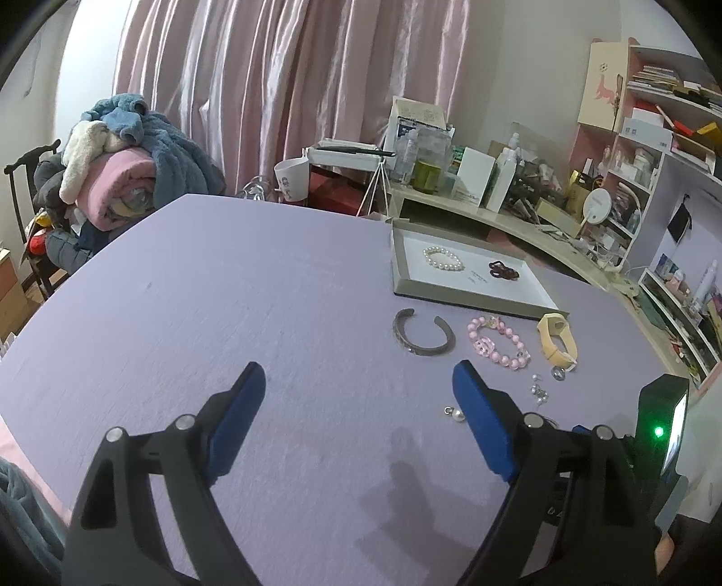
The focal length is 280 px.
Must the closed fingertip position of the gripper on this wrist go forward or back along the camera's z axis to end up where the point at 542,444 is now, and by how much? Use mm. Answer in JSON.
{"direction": "back", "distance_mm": 72}

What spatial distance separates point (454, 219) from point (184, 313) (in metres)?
0.888

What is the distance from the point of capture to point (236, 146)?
0.979 m

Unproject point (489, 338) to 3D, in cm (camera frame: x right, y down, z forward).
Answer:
(16.1, 5.5, 31.7)

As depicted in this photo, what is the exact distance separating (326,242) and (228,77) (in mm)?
1005

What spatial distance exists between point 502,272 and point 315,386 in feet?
1.302

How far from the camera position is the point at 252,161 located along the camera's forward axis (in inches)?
40.53

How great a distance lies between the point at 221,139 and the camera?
3.103 ft

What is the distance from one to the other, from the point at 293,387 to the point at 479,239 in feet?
2.785

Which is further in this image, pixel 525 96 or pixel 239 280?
pixel 525 96

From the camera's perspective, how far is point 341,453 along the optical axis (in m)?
0.184

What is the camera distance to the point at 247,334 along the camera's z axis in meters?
0.259

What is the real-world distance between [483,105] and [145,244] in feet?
4.224

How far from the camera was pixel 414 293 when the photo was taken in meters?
0.348

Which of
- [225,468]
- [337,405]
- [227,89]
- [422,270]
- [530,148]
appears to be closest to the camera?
[225,468]

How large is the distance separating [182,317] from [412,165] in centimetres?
77.2

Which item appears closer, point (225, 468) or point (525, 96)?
point (225, 468)

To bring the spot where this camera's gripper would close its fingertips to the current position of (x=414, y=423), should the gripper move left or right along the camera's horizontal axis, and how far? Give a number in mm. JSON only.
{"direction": "right", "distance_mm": 46}

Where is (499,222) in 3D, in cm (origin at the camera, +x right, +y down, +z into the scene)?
(45.9, -23.8, 81.0)

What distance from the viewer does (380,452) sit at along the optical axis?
18.9cm

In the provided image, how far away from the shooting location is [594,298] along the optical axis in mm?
496

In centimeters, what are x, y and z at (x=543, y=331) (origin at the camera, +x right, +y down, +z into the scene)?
(25.3, 5.1, 32.0)

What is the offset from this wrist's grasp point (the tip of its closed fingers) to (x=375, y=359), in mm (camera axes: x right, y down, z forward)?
(15, 28, 133)

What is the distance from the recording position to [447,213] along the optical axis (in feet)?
3.046

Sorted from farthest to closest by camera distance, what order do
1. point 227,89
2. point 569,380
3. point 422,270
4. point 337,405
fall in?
1. point 227,89
2. point 422,270
3. point 569,380
4. point 337,405

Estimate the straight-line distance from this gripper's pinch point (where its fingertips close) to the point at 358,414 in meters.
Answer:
0.105

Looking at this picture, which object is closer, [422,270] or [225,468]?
[225,468]
